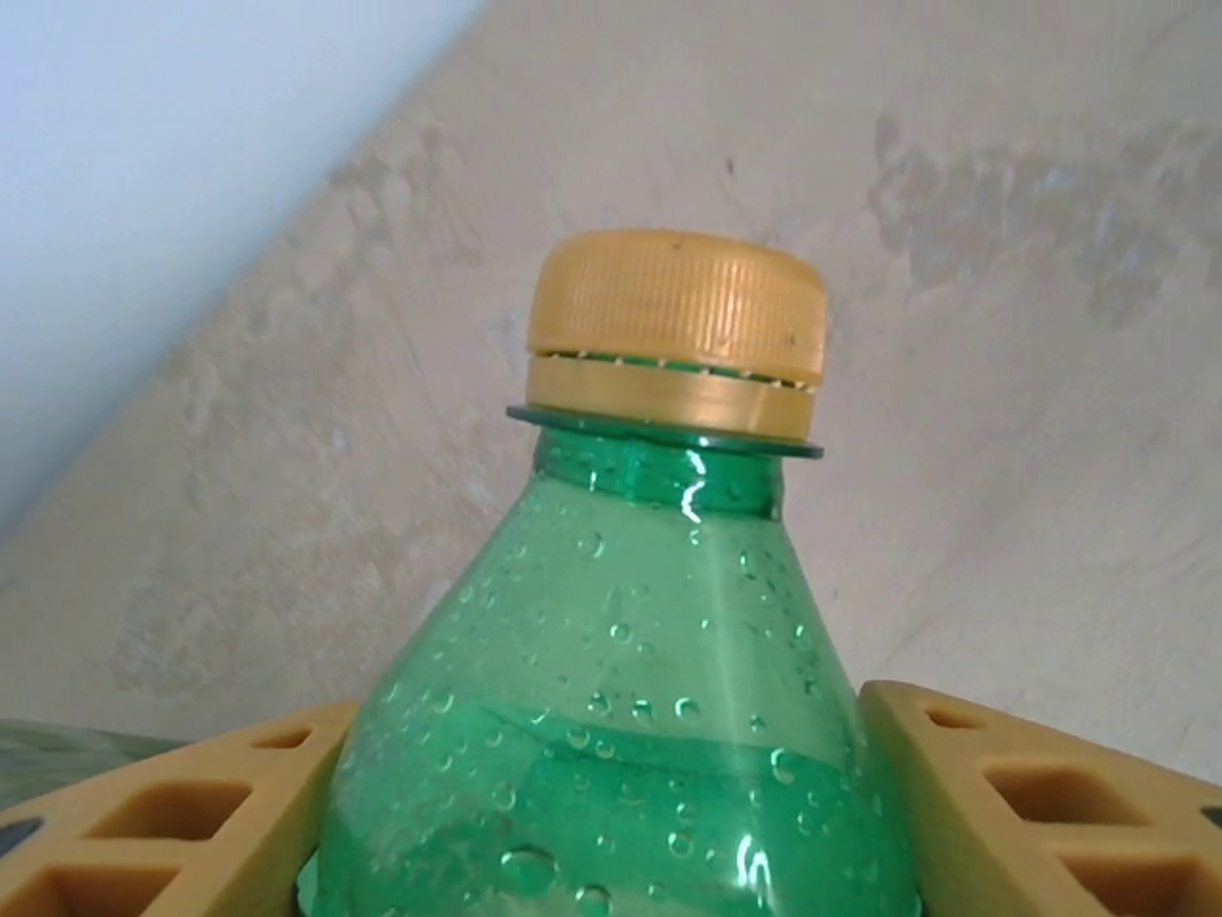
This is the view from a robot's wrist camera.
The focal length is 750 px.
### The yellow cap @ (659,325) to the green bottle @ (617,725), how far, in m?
0.039 metres

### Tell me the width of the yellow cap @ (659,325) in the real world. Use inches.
0.8 inches

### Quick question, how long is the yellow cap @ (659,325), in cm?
3.3 centimetres

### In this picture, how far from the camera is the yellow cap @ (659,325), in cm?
7.6 centimetres

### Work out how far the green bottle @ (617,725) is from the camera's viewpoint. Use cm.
6.6 centimetres

